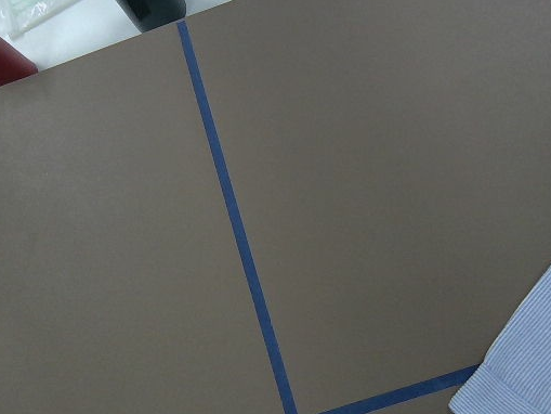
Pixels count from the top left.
Prompt: Is the spot at (20, 104) farther from the camera than the spot at (488, 263), or is it the other way around?
Response: the spot at (20, 104)

Prompt: Need depth of the spot at (287, 390) from the camera.
Response: roughly 41.5 centimetres

Prompt: Estimate the camera's range to the spot at (466, 374).
Response: roughly 39.6 centimetres

Prompt: The spot at (492, 81): more than 70 centimetres from the lens or not?
Response: no

